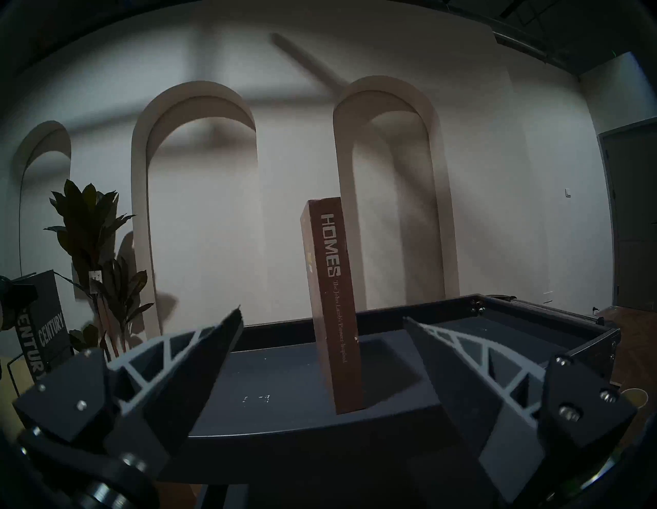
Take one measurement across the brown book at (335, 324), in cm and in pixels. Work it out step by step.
Real size ≈ 26.9 cm
Edge pixels: (319, 199), (347, 412)
Size in pixels = sqrt((347 - 319)^2 + (412 - 199)^2) = 215 px
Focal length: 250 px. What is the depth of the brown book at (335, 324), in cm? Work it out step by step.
Distance = focal length * real size / size in pixels = 250 * 26.9 / 215 = 31.3 cm
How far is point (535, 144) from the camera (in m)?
2.037
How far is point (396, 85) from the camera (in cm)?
170.5
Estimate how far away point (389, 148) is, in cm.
182.9
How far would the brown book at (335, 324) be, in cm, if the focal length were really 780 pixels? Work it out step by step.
Distance = focal length * real size / size in pixels = 780 * 26.9 / 215 = 97.6 cm
